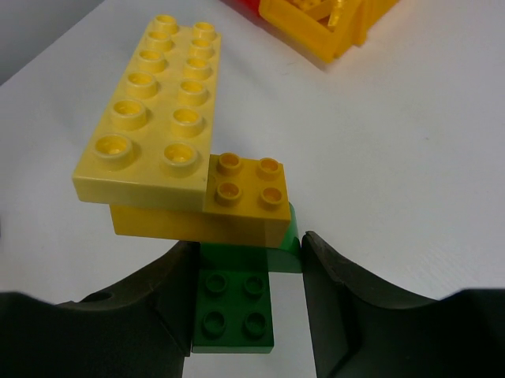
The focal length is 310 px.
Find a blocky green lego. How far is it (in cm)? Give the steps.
Pixel: (233, 307)
Endpoints: (232, 353), (234, 271)
Apparent size = sqrt((234 - 232)^2 + (353 - 271)^2) = 82 px
Real size ≈ 3.2 cm
Depth = focal length * real size / apparent size = 310 * 3.2 / 82 = 12.1 cm
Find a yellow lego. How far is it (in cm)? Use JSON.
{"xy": [144, 159], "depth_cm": 8.0}
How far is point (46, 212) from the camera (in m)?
0.40
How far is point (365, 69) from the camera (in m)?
0.35
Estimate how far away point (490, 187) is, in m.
0.28
